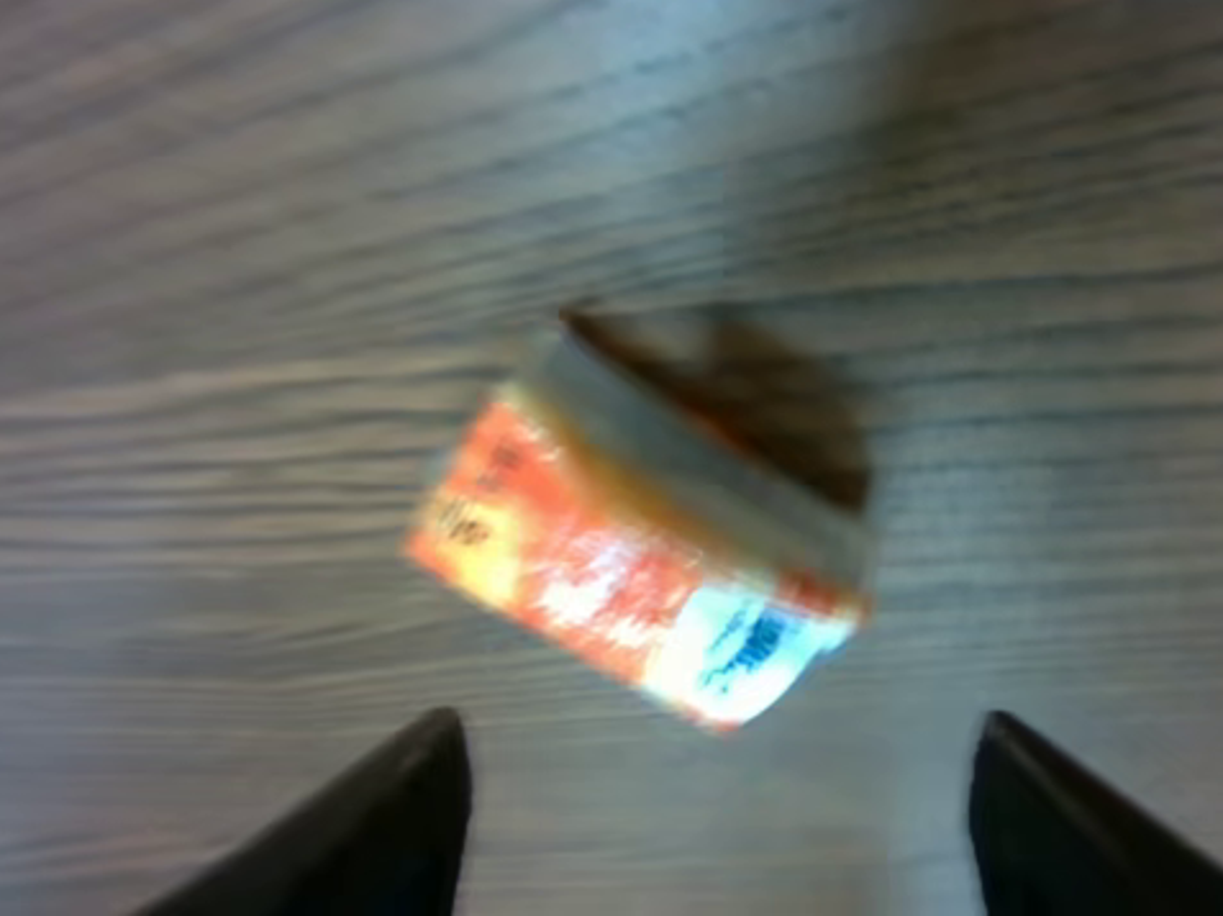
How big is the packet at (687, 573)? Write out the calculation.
Physical size ≈ 7.2 cm
Endpoints: (469, 431), (817, 658)
Apparent size = √((817 − 469)² + (658 − 431)²) = 415 px
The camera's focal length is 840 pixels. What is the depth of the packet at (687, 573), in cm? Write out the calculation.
Distance from the camera = focal length × physical size / apparent size = 840 × 7.2 / 415 = 14.6 cm
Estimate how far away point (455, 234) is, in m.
0.149
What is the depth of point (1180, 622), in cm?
17.0
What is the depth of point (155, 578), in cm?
21.5
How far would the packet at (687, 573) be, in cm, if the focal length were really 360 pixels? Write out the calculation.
Distance from the camera = focal length × physical size / apparent size = 360 × 7.2 / 415 = 6.2 cm
